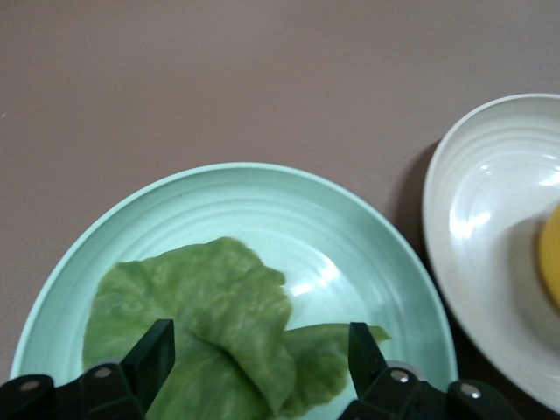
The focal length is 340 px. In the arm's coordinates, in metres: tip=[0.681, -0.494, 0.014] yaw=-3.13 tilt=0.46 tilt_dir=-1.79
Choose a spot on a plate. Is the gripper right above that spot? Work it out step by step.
Plate: at (493, 184)
Going straight down, the gripper lands at: (261, 341)
Gap right in the picture: about 0.150 m
Gap up in the picture: about 0.092 m
Picture right, in the arm's axes = (cos(yaw), sin(yaw)) = (cos(-3.13), sin(-3.13)) = (-1.000, -0.012)
Picture up, in the arm's axes = (-sin(yaw), cos(yaw)) = (0.012, -1.000)
Move = gap right * picture right + gap up * picture up = 0.150 * (-1.000, -0.012) + 0.092 * (0.012, -1.000) = (-0.149, -0.094) m
Target = tip + move = (0.681, -0.494) + (-0.149, -0.094) = (0.532, -0.588) m
Length of the move = sqrt((-0.149)^2 + (-0.094)^2) = 0.176 m
Lined up (within 0.02 m)? 0.176 >= 0.02, so no
